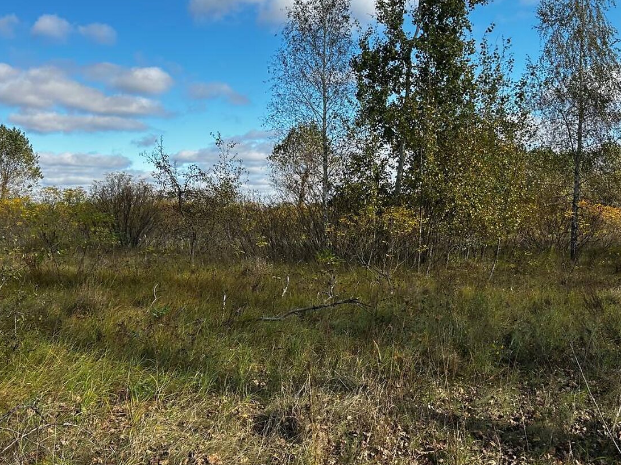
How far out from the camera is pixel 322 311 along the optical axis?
20.5ft

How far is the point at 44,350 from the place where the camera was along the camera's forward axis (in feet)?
12.1

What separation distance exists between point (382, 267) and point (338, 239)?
161cm

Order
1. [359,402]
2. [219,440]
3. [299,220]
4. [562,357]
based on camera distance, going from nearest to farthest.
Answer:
1. [219,440]
2. [359,402]
3. [562,357]
4. [299,220]

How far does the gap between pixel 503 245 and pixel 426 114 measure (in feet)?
19.8

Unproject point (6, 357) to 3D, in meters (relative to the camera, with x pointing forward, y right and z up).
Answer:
(3.44, -2.52, -1.04)

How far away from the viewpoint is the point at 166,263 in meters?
9.94

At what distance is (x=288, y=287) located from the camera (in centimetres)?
758

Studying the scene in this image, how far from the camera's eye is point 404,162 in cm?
1125

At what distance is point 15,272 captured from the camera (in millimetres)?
5857

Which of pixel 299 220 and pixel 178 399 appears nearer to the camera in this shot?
pixel 178 399

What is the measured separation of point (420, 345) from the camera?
16.7 ft

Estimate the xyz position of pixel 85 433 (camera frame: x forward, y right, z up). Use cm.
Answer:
(287, -153, -136)

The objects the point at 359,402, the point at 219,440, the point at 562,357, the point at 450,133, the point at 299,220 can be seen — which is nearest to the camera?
the point at 219,440

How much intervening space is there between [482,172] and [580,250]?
6470 mm

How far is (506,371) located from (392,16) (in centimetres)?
1020

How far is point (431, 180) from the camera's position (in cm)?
1025

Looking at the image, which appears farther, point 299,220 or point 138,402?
point 299,220

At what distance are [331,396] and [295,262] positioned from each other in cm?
816

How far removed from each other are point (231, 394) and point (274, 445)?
796 millimetres

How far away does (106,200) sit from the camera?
13546 mm

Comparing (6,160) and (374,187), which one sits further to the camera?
(6,160)

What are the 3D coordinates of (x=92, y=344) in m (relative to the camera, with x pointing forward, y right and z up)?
(4.19, -2.16, -1.11)
